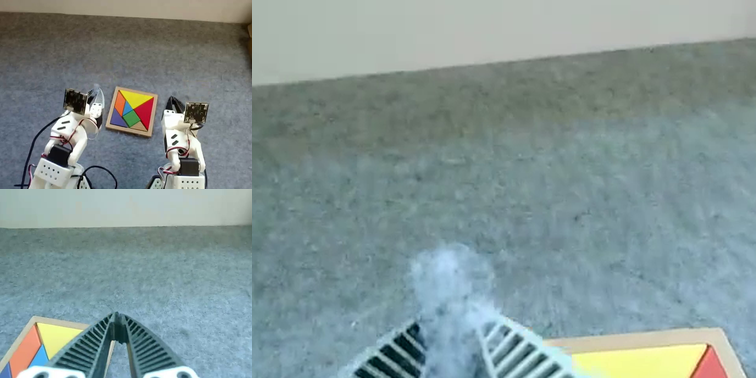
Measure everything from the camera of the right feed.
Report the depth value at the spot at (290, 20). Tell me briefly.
Depth: 16.6 inches.
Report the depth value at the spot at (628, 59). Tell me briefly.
Depth: 20.8 inches.
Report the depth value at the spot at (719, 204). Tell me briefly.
Depth: 14.5 inches.
